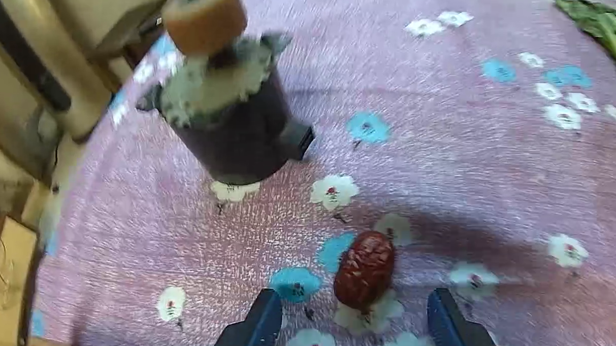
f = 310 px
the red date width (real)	2 cm
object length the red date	3 cm
